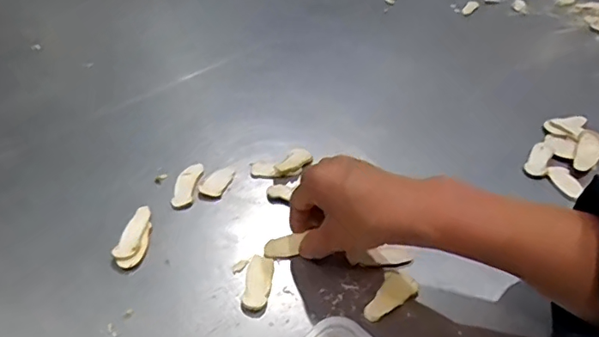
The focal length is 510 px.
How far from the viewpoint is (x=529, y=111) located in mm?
637

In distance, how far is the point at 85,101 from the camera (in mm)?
578

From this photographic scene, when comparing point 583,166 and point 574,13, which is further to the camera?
point 574,13

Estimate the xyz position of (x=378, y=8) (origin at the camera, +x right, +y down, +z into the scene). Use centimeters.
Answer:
(11.7, -23.9, 76.0)

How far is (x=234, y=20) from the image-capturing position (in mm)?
732

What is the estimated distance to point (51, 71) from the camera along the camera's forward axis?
2.004 feet

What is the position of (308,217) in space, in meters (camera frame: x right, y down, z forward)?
(0.007, 0.041, 0.424)

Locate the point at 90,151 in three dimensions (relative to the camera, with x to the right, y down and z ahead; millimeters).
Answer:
(-214, -17, 523)

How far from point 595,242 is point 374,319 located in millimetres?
159

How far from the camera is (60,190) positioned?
48.9cm

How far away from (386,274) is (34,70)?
0.480 metres

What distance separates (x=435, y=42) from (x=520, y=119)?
173 millimetres

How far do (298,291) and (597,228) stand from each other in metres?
0.214

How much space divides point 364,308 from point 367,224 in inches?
3.04

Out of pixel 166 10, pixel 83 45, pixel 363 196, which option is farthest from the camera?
pixel 166 10

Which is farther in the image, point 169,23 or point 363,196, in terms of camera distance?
point 169,23

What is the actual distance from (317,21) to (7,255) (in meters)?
0.501

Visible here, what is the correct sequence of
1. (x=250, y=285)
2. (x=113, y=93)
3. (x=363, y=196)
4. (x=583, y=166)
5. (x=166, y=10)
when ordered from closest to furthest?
(x=363, y=196)
(x=250, y=285)
(x=583, y=166)
(x=113, y=93)
(x=166, y=10)

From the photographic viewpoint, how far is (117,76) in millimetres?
620

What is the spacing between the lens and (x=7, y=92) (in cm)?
57.9

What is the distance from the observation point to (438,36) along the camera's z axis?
741 millimetres

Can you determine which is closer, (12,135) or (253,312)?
(253,312)

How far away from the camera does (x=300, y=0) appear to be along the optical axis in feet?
2.552
